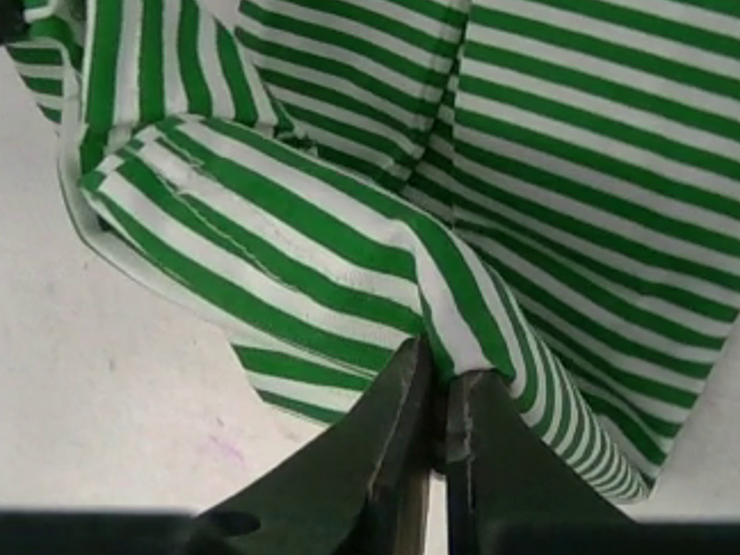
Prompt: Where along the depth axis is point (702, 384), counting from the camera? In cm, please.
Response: 24.3 cm

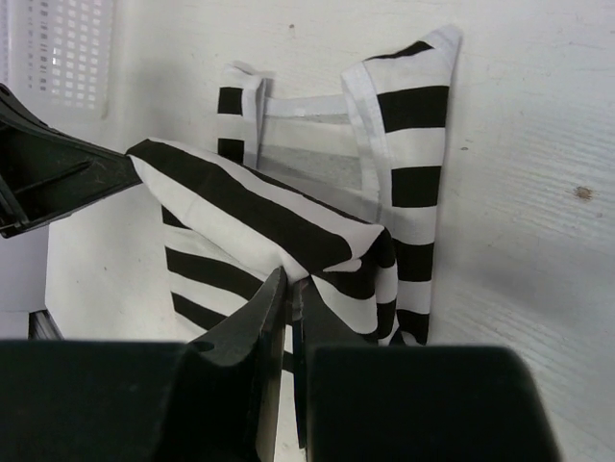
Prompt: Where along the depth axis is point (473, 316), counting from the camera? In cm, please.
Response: 19.2 cm

